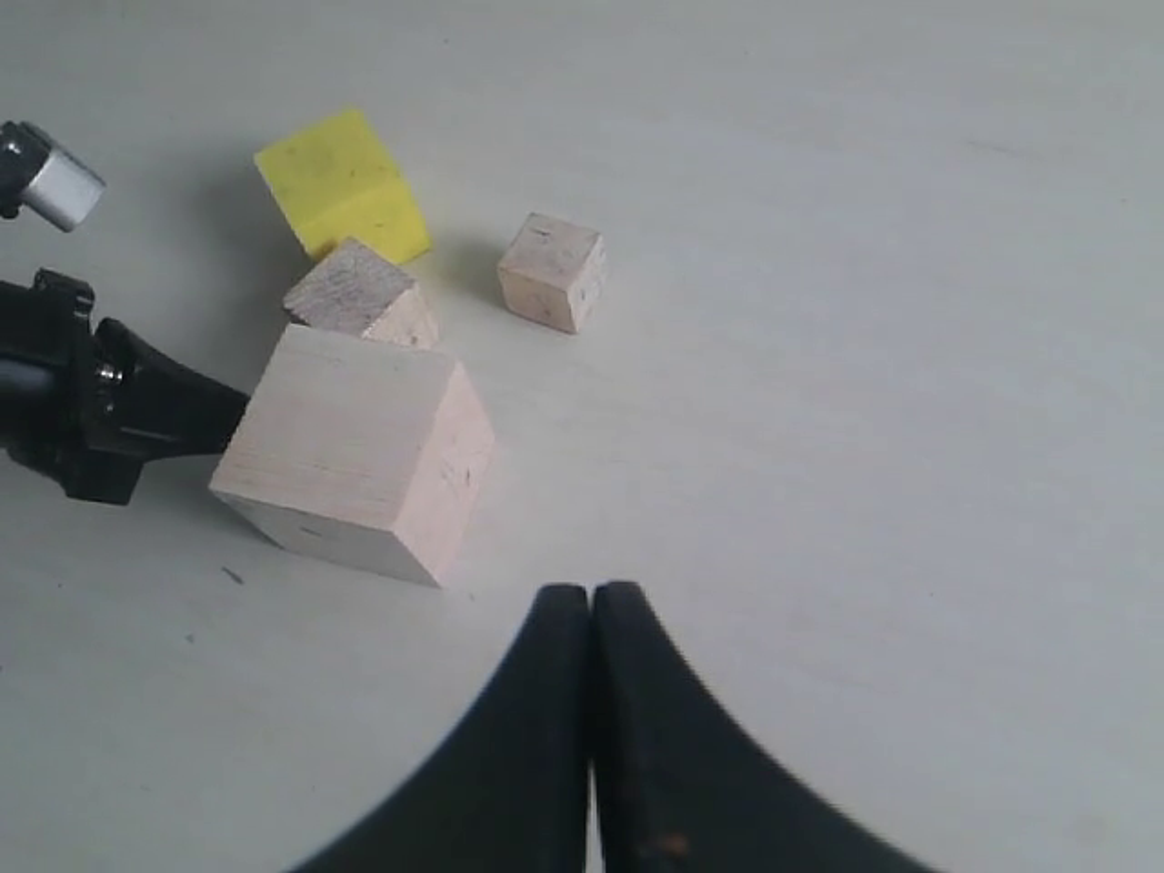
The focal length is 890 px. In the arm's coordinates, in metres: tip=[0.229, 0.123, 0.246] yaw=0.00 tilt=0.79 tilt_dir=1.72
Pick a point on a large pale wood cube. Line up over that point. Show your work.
Large pale wood cube: at (359, 450)
Spot straight below the gripper: (664, 758)
Offset right in the image ≈ -0.115 m
Offset up in the image ≈ 0.108 m
Image right, in the arm's axes = (cos(yaw), sin(yaw)) = (cos(0.00), sin(0.00)) = (1.000, 0.000)
Image up, in the arm's axes = (-sin(yaw), cos(yaw)) = (0.000, 1.000)
Move = offset right × image right + offset up × image up = -0.115 × (1.000, 0.000) + 0.108 × (0.000, 1.000) = (-0.115, 0.108) m
Goal = tip + move = (0.229, 0.123) + (-0.115, 0.108) = (0.114, 0.231) m
Distance to move = √((-0.115)² + 0.108²) = 0.158 m
Already lined up (within 0.02 m)? 0.158 ≥ 0.02, so no
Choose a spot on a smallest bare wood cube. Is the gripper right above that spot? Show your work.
Smallest bare wood cube: at (551, 271)
Spot straight below the gripper: (664, 758)
Offset right in the image ≈ -0.049 m
Offset up in the image ≈ 0.218 m
Image right, in the arm's axes = (cos(yaw), sin(yaw)) = (cos(0.00), sin(0.00)) = (1.000, 0.000)
Image up, in the arm's axes = (-sin(yaw), cos(yaw)) = (0.000, 1.000)
Move = offset right × image right + offset up × image up = -0.049 × (1.000, 0.000) + 0.218 × (0.000, 1.000) = (-0.049, 0.218) m
Goal = tip + move = (0.229, 0.123) + (-0.049, 0.218) = (0.180, 0.341) m
Distance to move = √((-0.049)² + 0.218²) = 0.223 m
Lined up (within 0.02 m)? 0.223 ≥ 0.02, so no
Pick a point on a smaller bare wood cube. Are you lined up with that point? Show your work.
Smaller bare wood cube: at (362, 301)
Spot straight below the gripper: (664, 758)
Offset right in the image ≈ -0.134 m
Offset up in the image ≈ 0.194 m
Image right, in the arm's axes = (cos(yaw), sin(yaw)) = (cos(0.00), sin(0.00)) = (1.000, 0.000)
Image up, in the arm's axes = (-sin(yaw), cos(yaw)) = (0.000, 1.000)
Move = offset right × image right + offset up × image up = -0.134 × (1.000, 0.000) + 0.194 × (0.000, 1.000) = (-0.134, 0.194) m
Goal = tip + move = (0.229, 0.123) + (-0.134, 0.194) = (0.095, 0.317) m
Distance to move = √((-0.134)² + 0.194²) = 0.236 m
Lined up (within 0.02 m)? 0.236 ≥ 0.02, so no
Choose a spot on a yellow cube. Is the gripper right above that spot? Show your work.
Yellow cube: at (344, 182)
Spot straight below the gripper: (664, 758)
Offset right in the image ≈ -0.153 m
Offset up in the image ≈ 0.266 m
Image right, in the arm's axes = (cos(yaw), sin(yaw)) = (cos(0.00), sin(0.00)) = (1.000, 0.000)
Image up, in the arm's axes = (-sin(yaw), cos(yaw)) = (0.000, 1.000)
Move = offset right × image right + offset up × image up = -0.153 × (1.000, 0.000) + 0.266 × (0.000, 1.000) = (-0.153, 0.266) m
Goal = tip + move = (0.229, 0.123) + (-0.153, 0.266) = (0.076, 0.389) m
Distance to move = √((-0.153)² + 0.266²) = 0.307 m
Lined up (within 0.02 m)? 0.307 ≥ 0.02, so no
